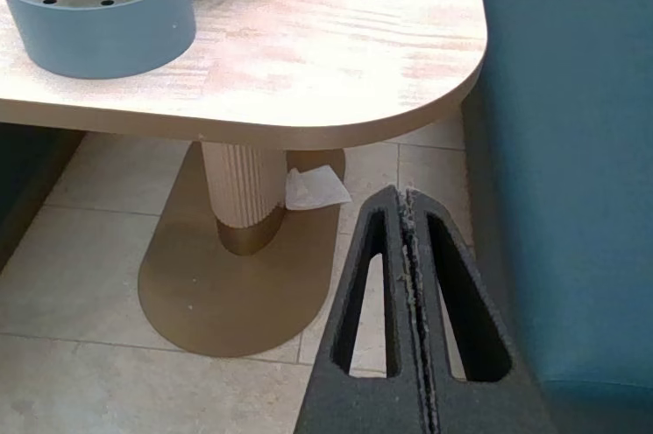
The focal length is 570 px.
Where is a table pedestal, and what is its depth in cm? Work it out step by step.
Location: (228, 302)
Opposite edges: (153, 238), (332, 259)
Size in pixels = sqrt((332 - 153)^2 + (259 - 238)^2) = 180 px
True size ≈ 37.7 cm
Distance from the camera = focal length * true size / size in pixels = 570 * 37.7 / 180 = 119.4 cm
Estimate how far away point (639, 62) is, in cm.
96.3
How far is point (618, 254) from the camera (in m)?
0.68
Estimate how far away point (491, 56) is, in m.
0.97
